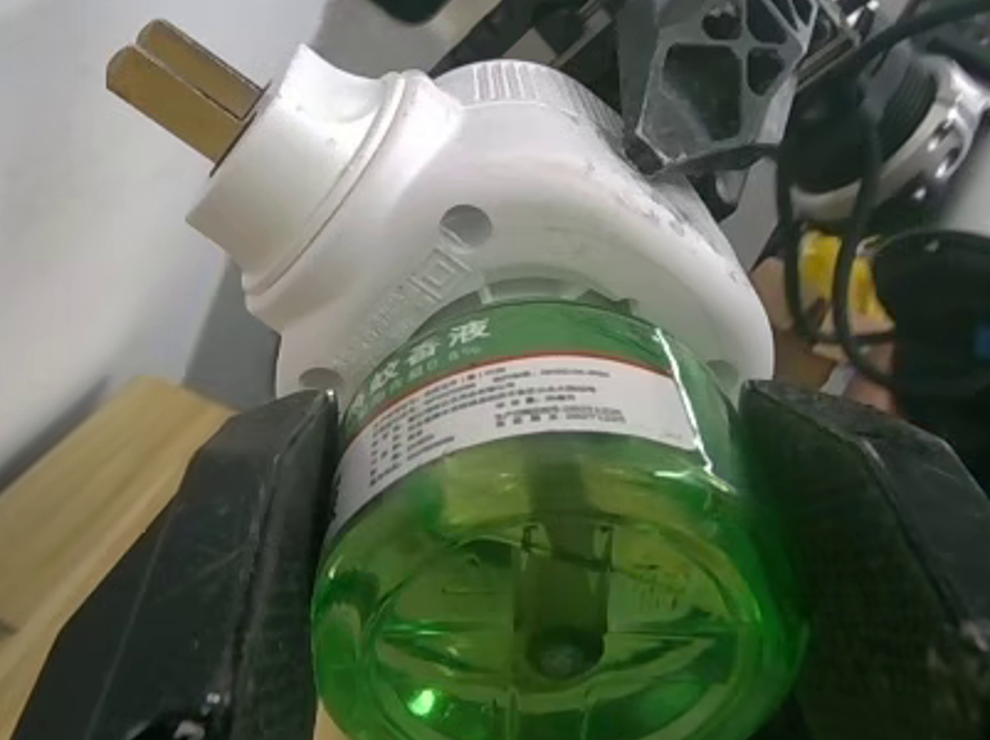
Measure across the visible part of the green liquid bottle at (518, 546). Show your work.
Real span ≈ 3.6 cm
Opposite edges: (321, 553), (771, 539)
Apparent span = √((771 − 321)² + (553 − 539)²) = 450 px
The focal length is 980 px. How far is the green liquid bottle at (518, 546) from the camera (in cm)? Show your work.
Distance from the camera = focal length × real span / apparent span = 980 × 3.6 / 450 = 7.8 cm
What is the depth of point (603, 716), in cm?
8.7
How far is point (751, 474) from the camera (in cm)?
8.4
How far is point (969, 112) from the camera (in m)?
0.302
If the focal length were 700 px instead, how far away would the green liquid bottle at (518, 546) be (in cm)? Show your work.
Distance from the camera = focal length × real span / apparent span = 700 × 3.6 / 450 = 5.6 cm
